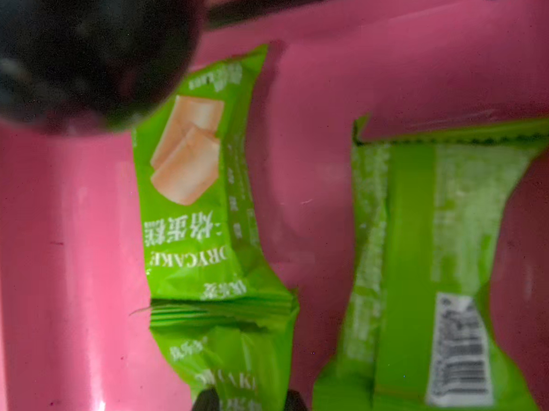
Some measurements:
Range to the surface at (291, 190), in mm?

106 millimeters

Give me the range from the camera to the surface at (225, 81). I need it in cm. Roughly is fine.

9 centimeters

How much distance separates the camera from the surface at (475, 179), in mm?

77 millimeters

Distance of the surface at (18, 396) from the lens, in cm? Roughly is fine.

9 centimeters

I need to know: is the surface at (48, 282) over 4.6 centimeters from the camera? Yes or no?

yes

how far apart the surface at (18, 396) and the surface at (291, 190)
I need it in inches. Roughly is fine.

4 inches

